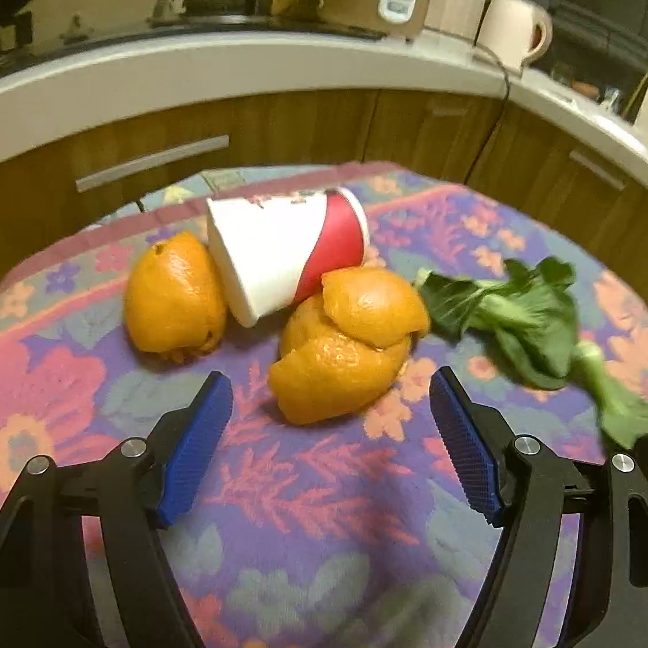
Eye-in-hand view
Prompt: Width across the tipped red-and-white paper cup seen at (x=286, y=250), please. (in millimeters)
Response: about 75 mm

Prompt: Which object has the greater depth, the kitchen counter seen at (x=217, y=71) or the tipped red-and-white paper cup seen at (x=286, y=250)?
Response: the kitchen counter

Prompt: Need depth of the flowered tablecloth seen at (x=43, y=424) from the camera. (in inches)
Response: about 5 in

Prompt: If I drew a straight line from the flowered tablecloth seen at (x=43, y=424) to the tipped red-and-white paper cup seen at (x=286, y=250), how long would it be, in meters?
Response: about 0.15 m

